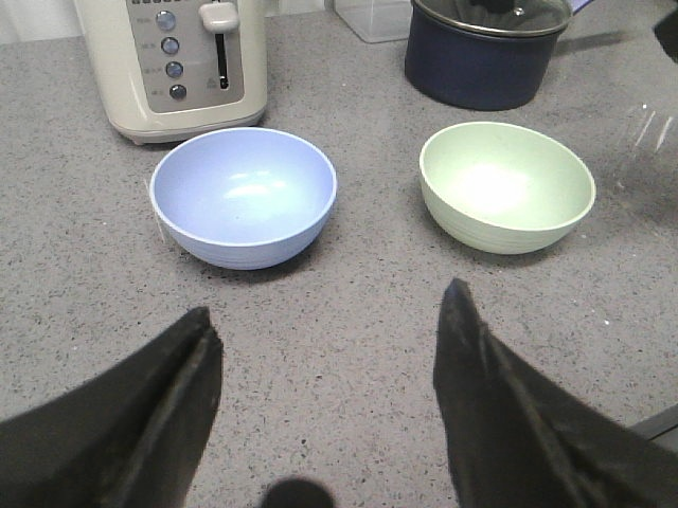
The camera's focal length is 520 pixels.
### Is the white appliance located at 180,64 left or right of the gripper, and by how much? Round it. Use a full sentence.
To be in line with the white appliance located at 180,64, the fingertips should slide 12 cm left.

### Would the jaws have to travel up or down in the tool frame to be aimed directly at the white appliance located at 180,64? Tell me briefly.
You'd move up.

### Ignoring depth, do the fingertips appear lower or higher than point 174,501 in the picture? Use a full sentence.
In the picture, the fingertips appear higher than point 174,501.

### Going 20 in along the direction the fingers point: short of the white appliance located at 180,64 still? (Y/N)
N

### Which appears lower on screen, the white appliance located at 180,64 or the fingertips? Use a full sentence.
In the picture, the fingertips appear lower than the white appliance located at 180,64.

